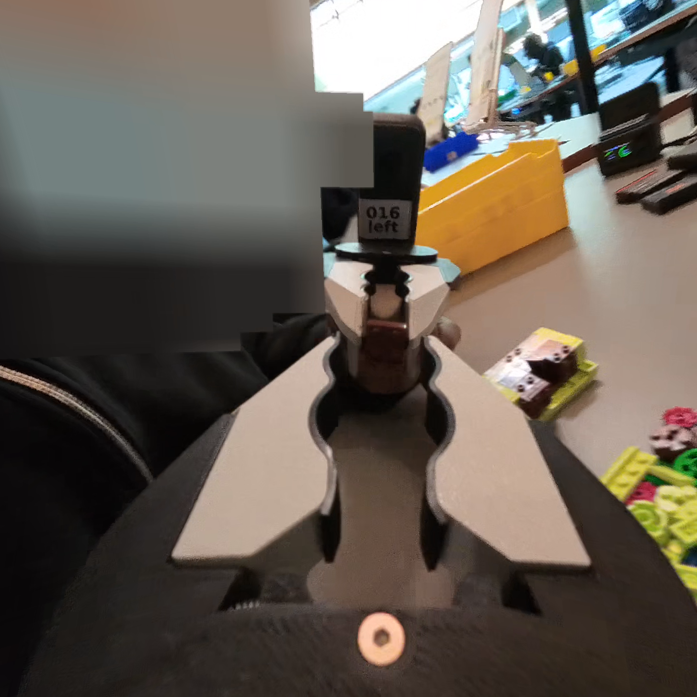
Q1. Is point (290, 421) or is point (543, 369) the farther one from the camera?
A1. point (543, 369)

Q2. Okay, point (269, 358) versus point (505, 383): which one's closer to the camera?
A2. point (505, 383)

Q3. Distance of point (668, 137) from the lens? Measure in metres. A rough figure will do. Digits only.
A3. 0.56

